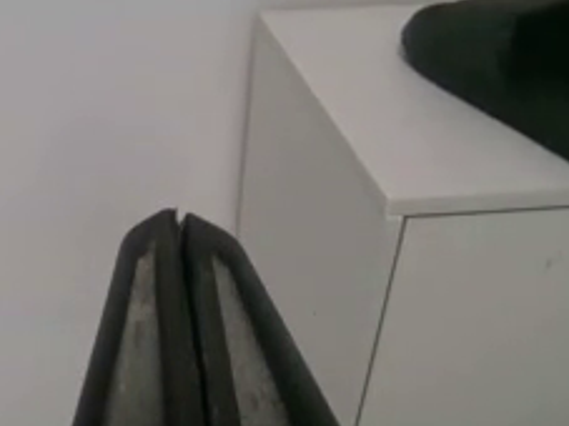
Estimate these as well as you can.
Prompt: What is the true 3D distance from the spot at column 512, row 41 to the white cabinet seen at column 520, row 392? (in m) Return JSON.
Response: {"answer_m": 0.16}

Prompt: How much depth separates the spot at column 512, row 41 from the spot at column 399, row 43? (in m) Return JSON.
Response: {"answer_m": 0.08}

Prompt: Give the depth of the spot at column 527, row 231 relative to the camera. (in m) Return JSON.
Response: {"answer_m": 0.36}

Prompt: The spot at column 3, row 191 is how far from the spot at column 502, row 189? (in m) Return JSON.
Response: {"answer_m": 0.34}

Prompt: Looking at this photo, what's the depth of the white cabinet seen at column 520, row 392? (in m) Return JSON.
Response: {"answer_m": 0.42}

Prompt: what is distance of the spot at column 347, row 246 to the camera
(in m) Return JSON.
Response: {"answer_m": 0.39}

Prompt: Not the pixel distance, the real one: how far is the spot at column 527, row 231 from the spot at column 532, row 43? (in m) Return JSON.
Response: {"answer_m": 0.10}

